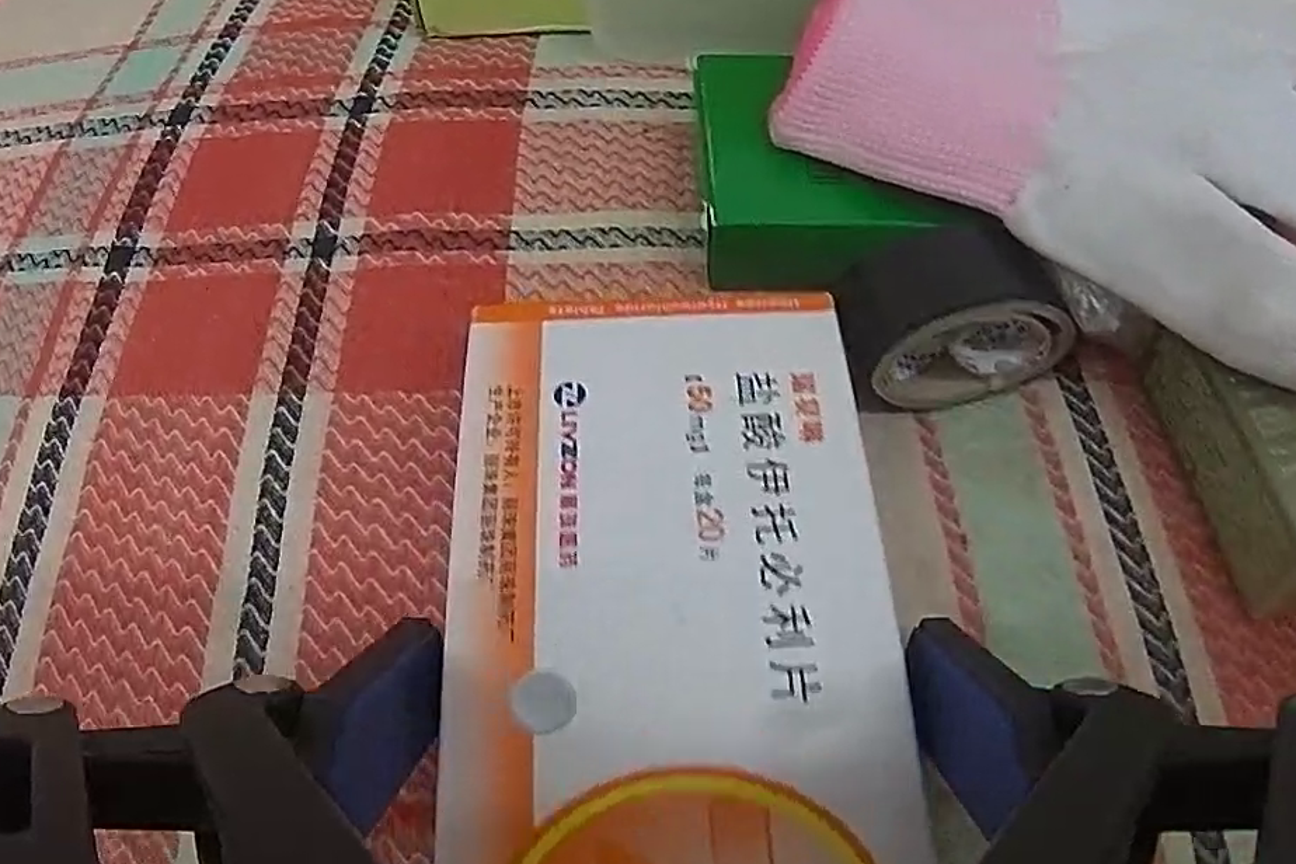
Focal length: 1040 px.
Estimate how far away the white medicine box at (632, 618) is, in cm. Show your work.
Actual size ≈ 6.1 cm
Edge pixels: (445, 621), (896, 614)
Apparent size = √((896 − 445)² + (621 − 614)²) = 451 px
Depth = focal length × actual size ÷ apparent size = 1040 × 6.1 ÷ 451 = 14.1 cm
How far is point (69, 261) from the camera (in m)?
0.214
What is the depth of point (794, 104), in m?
0.202
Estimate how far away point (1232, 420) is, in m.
0.170
